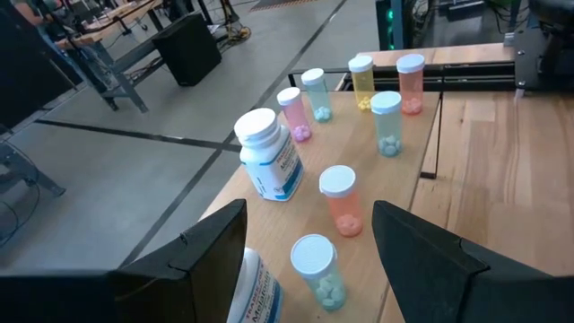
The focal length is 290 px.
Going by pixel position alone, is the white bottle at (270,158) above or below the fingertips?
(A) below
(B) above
B
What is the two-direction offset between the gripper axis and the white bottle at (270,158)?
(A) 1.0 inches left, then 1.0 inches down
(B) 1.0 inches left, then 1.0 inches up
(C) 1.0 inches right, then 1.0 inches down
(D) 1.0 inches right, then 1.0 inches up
A
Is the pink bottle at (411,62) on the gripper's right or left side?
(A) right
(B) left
A
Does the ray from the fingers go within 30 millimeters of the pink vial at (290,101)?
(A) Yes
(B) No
A
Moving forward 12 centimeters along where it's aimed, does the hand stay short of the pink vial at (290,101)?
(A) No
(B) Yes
B
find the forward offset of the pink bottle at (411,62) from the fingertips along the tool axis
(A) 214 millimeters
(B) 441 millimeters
A
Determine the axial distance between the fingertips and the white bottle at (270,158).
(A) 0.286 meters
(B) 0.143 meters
B
